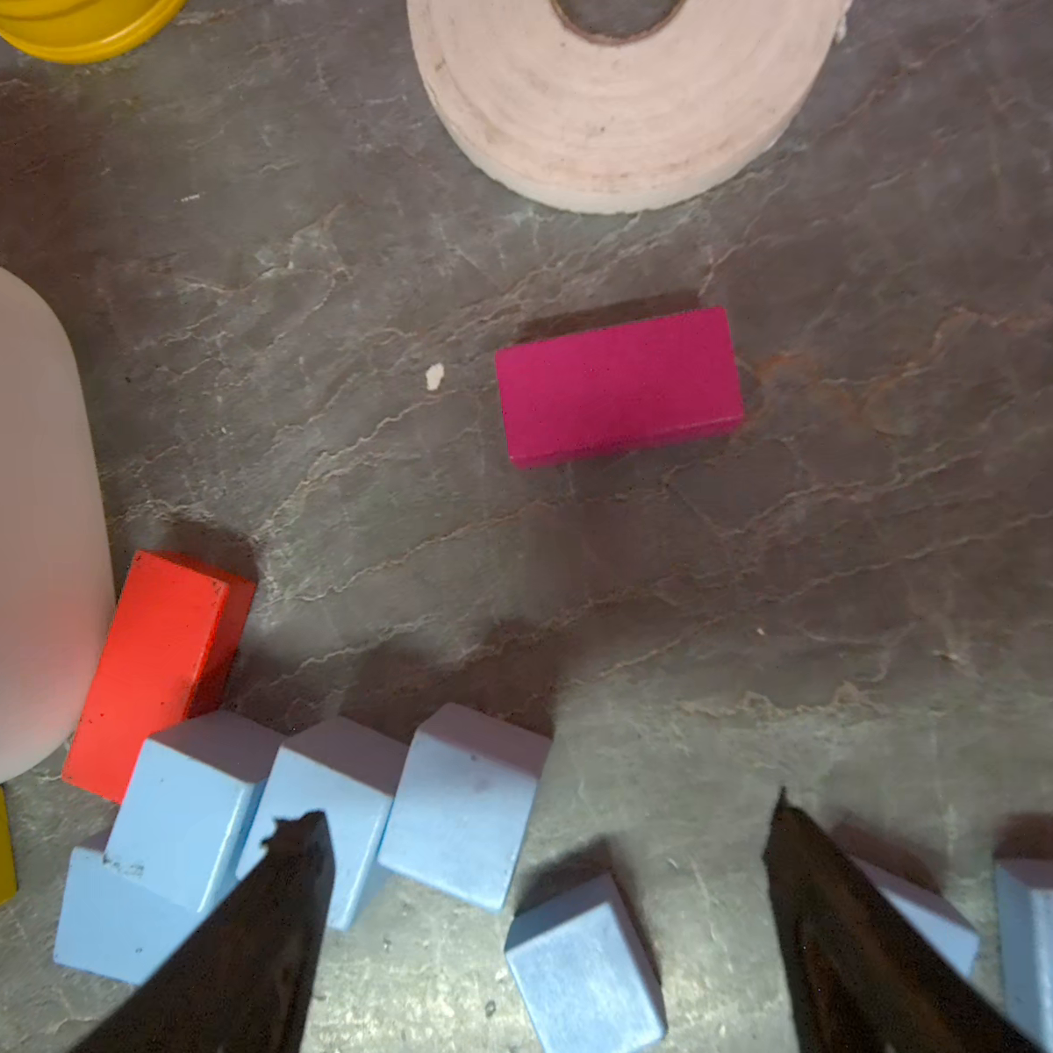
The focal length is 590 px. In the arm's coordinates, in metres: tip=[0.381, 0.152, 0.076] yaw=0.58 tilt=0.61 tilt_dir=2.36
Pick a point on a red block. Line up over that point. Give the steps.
Red block: pixel (182, 608)
Going straight down, the gripper lands at: (580, 752)
Offset right in the image ≈ -0.105 m
Offset up in the image ≈ 0.034 m
Image right, in the arm's axes = (cos(yaw), sin(yaw)) = (cos(0.58), sin(0.58)) = (0.836, 0.548)
Image up, in the arm's axes = (-sin(yaw), cos(yaw)) = (-0.548, 0.836)
Move = offset right · image right + offset up · image up = -0.105 · (0.836, 0.548) + 0.034 · (-0.548, 0.836) = (-0.106, -0.029) m
Target = tip + move = (0.381, 0.152) + (-0.106, -0.029) = (0.275, 0.123) m
Length of the move = √((-0.106)² + (-0.029)²) = 0.110 m
Lined up before the move (within 0.02 m)? 0.110 ≥ 0.02, so no
